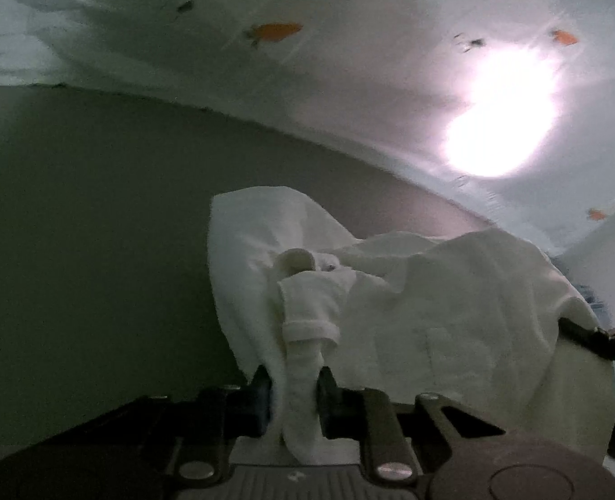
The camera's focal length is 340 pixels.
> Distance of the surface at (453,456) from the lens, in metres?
0.060 m
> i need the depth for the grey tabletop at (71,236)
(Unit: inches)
10.1 in
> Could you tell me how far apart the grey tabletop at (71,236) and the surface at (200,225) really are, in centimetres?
13.0 cm
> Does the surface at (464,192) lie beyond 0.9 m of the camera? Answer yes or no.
No
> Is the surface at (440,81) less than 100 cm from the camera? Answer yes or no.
Yes
